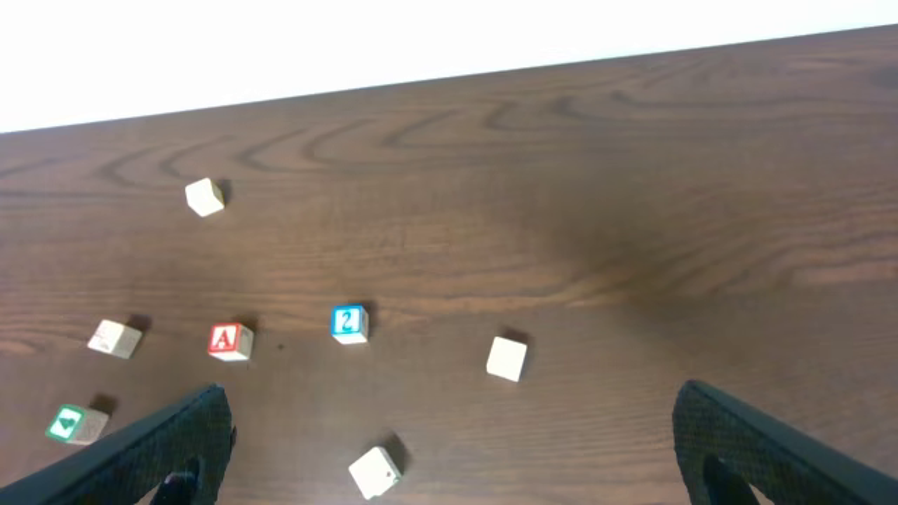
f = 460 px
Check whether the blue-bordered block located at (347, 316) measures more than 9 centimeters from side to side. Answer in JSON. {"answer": false}
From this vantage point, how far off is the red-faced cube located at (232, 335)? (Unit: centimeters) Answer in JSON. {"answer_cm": 45.8}
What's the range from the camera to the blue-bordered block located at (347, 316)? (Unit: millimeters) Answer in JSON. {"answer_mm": 453}
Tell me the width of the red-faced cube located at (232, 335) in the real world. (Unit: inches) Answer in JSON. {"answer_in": 1.5}
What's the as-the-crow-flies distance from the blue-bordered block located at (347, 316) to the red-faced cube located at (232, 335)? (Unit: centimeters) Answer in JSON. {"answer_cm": 12.0}
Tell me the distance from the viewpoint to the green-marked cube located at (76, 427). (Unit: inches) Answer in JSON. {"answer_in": 17.0}
